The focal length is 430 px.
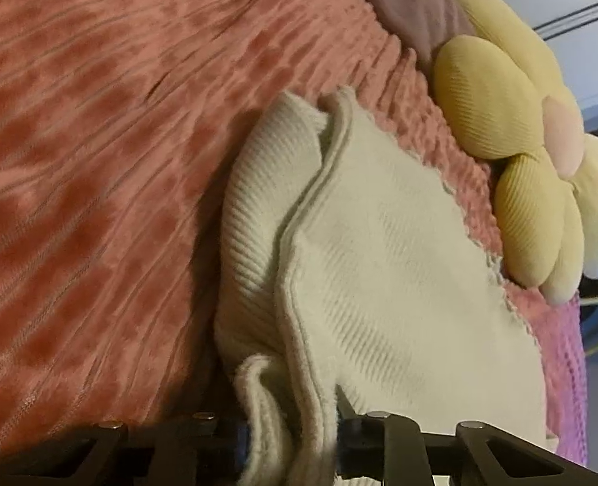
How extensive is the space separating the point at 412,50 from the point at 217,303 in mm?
415

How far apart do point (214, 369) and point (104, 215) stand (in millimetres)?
68

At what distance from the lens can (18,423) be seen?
8.9cm

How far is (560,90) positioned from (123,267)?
0.739 metres

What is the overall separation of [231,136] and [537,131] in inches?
18.84

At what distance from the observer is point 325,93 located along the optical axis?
0.888 ft

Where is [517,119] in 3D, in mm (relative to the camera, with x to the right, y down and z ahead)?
(271, -159, 471)

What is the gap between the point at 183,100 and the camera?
172 millimetres

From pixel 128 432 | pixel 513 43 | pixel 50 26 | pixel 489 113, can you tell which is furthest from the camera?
pixel 513 43

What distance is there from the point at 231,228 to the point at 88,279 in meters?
0.057

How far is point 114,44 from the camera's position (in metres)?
0.149

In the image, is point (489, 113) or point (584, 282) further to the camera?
point (584, 282)

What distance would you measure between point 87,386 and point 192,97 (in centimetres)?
12.5

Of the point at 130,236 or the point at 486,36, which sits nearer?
the point at 130,236

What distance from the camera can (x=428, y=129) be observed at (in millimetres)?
393

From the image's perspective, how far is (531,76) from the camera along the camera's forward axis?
522 mm

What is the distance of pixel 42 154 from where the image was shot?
0.387 feet

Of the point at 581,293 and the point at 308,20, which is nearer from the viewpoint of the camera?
the point at 308,20

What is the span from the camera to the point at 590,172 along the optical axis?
612 mm

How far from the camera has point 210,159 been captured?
178mm

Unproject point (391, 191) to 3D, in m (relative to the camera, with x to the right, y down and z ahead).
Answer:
(0.051, -0.029, 0.234)

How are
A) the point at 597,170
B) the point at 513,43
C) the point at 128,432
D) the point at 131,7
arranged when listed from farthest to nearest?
the point at 597,170 > the point at 513,43 > the point at 131,7 > the point at 128,432

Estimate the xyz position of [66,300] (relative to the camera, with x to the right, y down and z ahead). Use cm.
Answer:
(-6.9, 1.6, 11.3)
